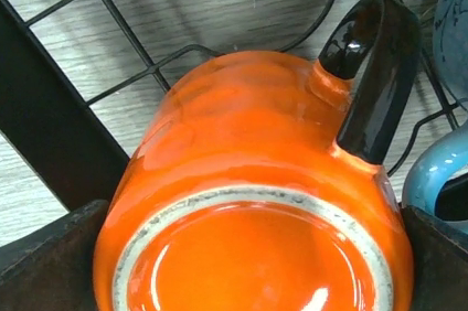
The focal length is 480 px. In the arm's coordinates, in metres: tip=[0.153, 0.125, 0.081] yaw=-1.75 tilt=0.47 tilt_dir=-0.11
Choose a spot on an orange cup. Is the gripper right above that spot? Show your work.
Orange cup: at (253, 263)
Spot straight below the gripper: (252, 216)
Offset right in the image ≈ 0.002 m
Offset up in the image ≈ 0.011 m, ignoring height (the point only appears below the landing spot because of the viewpoint)
Image right, in the arm's axes = (cos(yaw), sin(yaw)) = (cos(-1.75), sin(-1.75)) = (-0.178, -0.984)
Image up, in the arm's axes = (-sin(yaw), cos(yaw)) = (0.984, -0.178)
Move = offset right × image right + offset up × image up = 0.002 × (-0.178, -0.984) + 0.011 × (0.984, -0.178) = (0.010, -0.004) m
Target = tip + move = (0.153, 0.125) + (0.010, -0.004) = (0.163, 0.121) m
Distance to move = √(0.010² + (-0.004)²) = 0.011 m
Lined up (within 0.02 m)? 0.011 < 0.02, so yes
